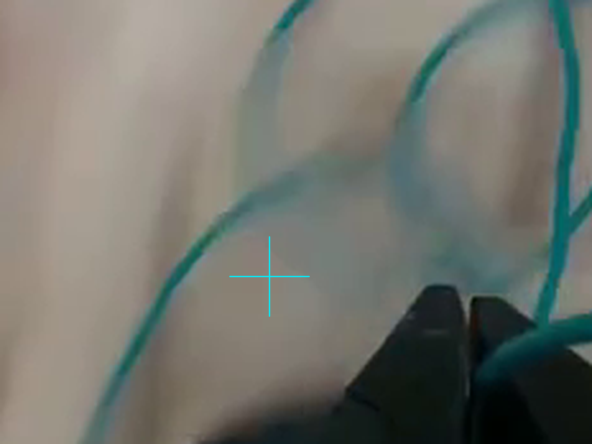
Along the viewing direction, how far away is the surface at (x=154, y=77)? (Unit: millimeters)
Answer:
186 millimetres
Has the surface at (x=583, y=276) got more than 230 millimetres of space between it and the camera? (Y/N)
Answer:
N
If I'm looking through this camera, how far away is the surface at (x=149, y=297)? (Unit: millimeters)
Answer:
184 millimetres
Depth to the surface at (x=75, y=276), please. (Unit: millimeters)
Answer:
189 millimetres
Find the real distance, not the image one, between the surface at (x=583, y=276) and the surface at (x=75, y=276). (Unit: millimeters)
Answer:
109 millimetres
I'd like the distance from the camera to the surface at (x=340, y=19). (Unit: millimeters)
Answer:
174 millimetres
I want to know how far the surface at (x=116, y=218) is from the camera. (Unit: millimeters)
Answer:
187 millimetres
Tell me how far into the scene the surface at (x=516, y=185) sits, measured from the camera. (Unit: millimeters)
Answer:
162 millimetres
